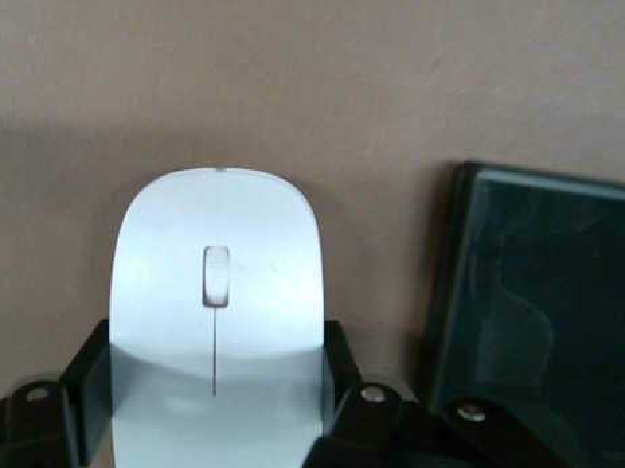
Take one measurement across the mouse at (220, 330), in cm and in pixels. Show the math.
Actual size ≈ 5.5 cm
Opposite edges: (110, 330), (323, 330)
Apparent size = 323 - 110 = 213 px
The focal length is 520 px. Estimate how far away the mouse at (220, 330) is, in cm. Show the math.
Distance = focal length · actual size / apparent size = 520 · 5.5 / 213 = 13.4 cm
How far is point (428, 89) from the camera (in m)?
0.154
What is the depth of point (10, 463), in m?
0.088
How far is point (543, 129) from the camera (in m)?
0.154
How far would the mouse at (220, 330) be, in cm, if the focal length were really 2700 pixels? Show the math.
Distance = focal length · actual size / apparent size = 2700 · 5.5 / 213 = 69.7 cm
